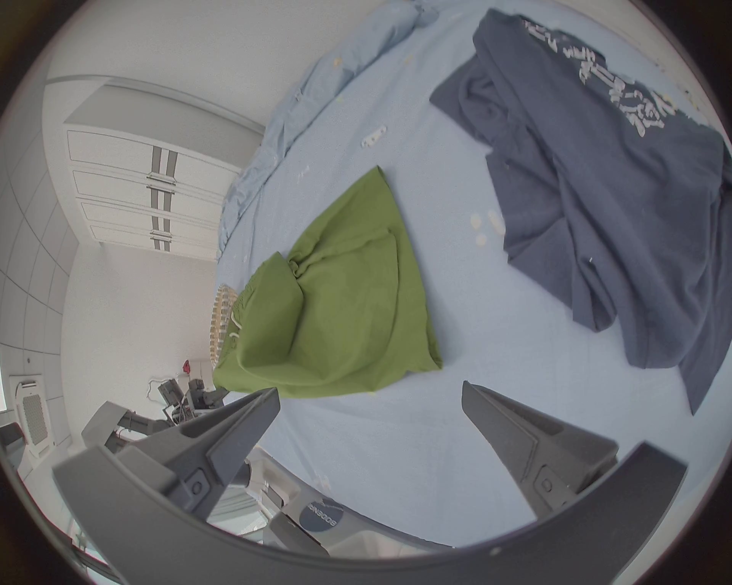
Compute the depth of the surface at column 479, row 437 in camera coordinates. Somewhere near 0.133 m.
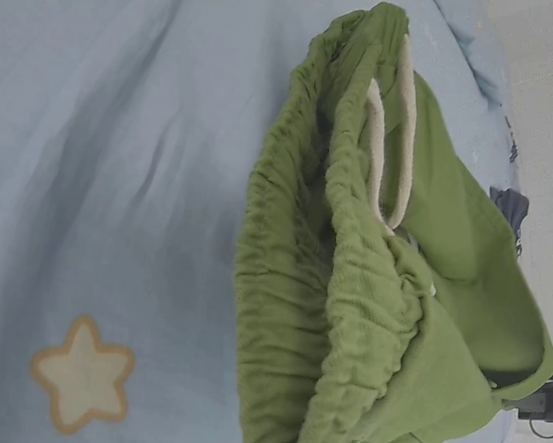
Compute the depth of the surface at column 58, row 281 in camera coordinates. Somewhere near 0.089 m.
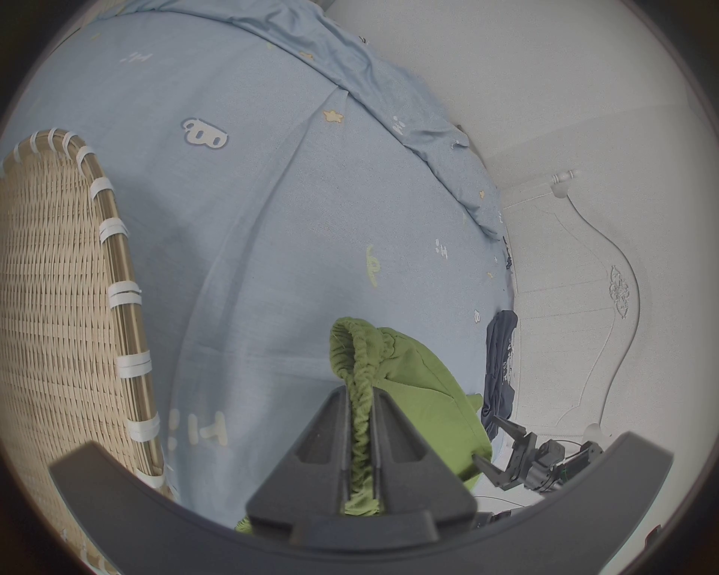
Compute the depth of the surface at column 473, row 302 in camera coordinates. Somewhere near 0.445 m.
